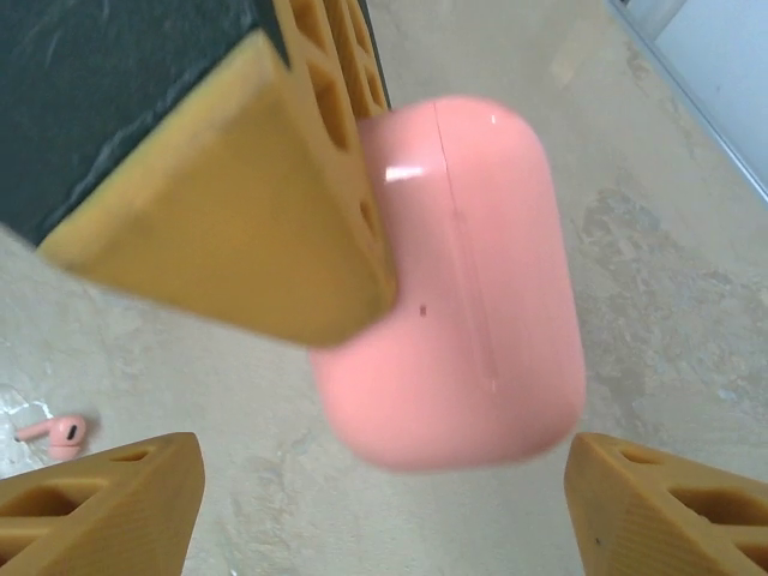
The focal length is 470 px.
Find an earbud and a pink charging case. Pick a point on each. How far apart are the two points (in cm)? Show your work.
Earbud: pixel (65, 431), depth: about 23.7 cm
Pink charging case: pixel (465, 378), depth: about 7.0 cm
Offset across the image: about 18.3 cm
Depth offset = 23.7 - 7.0 = 16.7 cm
Distance = sqrt(offset across the image^2 + depth offset^2) = sqrt(18.3^2 + 16.7^2) = 24.8 cm
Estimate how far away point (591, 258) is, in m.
0.359
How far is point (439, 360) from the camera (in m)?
0.070
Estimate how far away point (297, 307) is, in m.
0.063
